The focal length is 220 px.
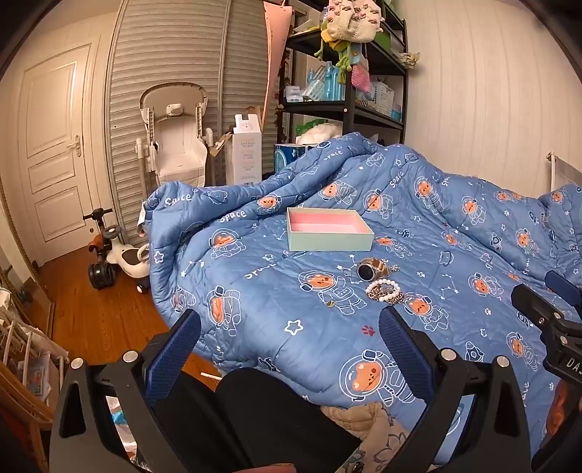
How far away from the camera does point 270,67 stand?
0.804 meters

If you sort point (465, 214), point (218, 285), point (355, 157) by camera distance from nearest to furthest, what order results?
point (218, 285), point (465, 214), point (355, 157)

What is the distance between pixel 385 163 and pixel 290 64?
72.04 inches

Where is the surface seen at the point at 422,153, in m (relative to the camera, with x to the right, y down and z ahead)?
(0.958, -0.667, 1.319)

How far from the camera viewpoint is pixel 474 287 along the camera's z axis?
39.1 cm

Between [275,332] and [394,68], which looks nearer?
[275,332]

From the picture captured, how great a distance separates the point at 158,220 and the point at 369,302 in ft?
1.606

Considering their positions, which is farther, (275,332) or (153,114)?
(153,114)

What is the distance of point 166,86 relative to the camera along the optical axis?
3.357 ft

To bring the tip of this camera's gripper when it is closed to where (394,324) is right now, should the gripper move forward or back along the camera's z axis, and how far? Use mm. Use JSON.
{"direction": "back", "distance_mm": 40}

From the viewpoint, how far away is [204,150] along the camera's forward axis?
4.331ft

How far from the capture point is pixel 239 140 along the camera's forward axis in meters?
0.773

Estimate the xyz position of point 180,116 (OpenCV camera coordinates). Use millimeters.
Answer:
(-743, -864, 1186)

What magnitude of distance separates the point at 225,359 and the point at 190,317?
1.199 feet

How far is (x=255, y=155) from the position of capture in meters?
0.829

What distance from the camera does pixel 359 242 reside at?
50.6 cm

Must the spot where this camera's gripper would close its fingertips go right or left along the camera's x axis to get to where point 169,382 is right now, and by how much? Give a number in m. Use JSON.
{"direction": "left", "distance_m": 0.050}

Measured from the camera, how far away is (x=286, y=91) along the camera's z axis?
41.26 inches

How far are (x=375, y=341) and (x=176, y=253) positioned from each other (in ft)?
1.526

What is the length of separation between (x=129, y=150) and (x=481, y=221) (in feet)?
6.243

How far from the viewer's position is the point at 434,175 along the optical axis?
25.53 inches

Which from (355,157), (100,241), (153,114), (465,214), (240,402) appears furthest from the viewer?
(100,241)

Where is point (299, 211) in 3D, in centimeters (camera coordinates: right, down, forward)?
(2.6, -9.4, 61.6)

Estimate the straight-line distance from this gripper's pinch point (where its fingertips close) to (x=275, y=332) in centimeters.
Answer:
19.9

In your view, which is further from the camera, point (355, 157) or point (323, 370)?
point (355, 157)

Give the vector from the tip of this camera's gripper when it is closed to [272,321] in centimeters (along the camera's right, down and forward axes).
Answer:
(-2.7, 7.9, 18.9)

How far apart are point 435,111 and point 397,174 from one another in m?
1.070
